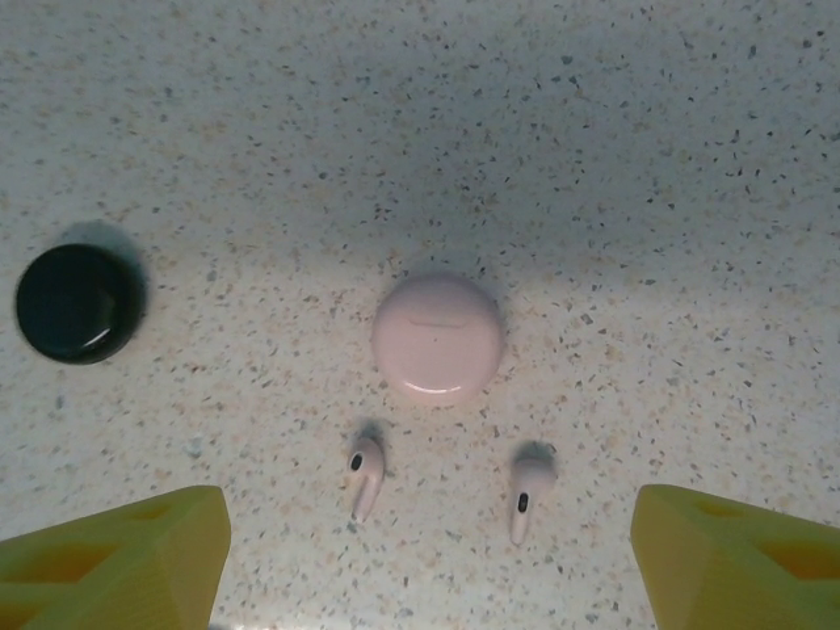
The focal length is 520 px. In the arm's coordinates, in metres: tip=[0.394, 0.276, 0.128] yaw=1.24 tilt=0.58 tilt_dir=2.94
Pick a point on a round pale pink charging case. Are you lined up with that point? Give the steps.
Round pale pink charging case: at (439, 341)
Going straight down, the gripper lands at: (452, 441)
Offset right in the image: about -0.004 m
Offset up in the image: about 0.038 m
Image right, in the arm's axes = (cos(yaw), sin(yaw)) = (cos(1.24), sin(1.24)) = (0.325, 0.946)
Image up, in the arm's axes = (-sin(yaw), cos(yaw)) = (-0.946, 0.325)
Move = offset right * image right + offset up * image up = -0.004 * (0.325, 0.946) + 0.038 * (-0.946, 0.325) = (-0.037, 0.009) m
Target = tip + move = (0.394, 0.276) + (-0.037, 0.009) = (0.357, 0.285) m
Length of the move = sqrt((-0.037)^2 + 0.009^2) = 0.038 m
Lined up (within 0.02 m)? 0.038 >= 0.02, so no
